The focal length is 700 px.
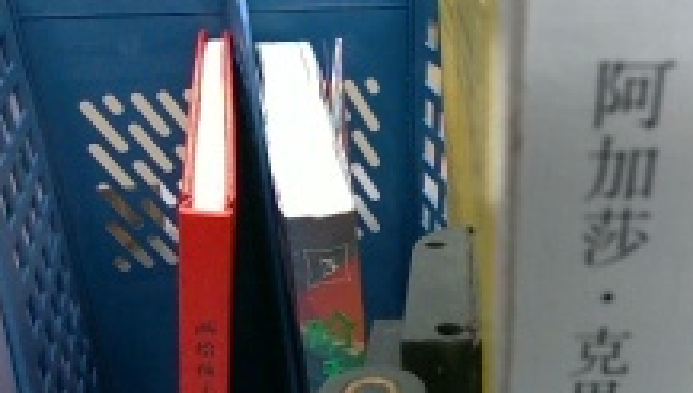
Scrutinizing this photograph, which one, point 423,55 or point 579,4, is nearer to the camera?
point 579,4

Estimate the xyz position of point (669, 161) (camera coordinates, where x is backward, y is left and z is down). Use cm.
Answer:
(-4.5, -2.2, -0.3)

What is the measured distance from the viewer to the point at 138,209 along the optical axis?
13.53 inches

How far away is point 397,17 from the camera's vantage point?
329mm

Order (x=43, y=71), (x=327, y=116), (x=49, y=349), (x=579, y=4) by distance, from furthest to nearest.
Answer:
(x=43, y=71), (x=49, y=349), (x=327, y=116), (x=579, y=4)

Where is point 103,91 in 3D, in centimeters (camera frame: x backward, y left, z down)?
(-31.9, 10.1, -4.4)

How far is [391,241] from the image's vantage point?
377 mm

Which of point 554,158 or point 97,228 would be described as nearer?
point 554,158

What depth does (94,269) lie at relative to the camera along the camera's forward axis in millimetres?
350

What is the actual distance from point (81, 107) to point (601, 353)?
0.300 m

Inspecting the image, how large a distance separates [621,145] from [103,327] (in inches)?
13.85

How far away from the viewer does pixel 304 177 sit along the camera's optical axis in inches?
7.00

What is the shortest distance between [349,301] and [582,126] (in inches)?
5.18

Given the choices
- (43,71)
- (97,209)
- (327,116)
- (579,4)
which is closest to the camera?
(579,4)

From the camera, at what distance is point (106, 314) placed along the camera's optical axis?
1.183ft

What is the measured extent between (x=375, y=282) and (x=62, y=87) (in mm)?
177

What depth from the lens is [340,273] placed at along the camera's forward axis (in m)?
0.168

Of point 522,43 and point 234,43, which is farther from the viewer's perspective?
point 234,43

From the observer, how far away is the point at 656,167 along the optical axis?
0.149 ft

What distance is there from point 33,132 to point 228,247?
17.5 centimetres

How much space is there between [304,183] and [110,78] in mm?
175

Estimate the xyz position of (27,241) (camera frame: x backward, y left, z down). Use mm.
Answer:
(-269, 112, 17)

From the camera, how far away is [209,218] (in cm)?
15.7
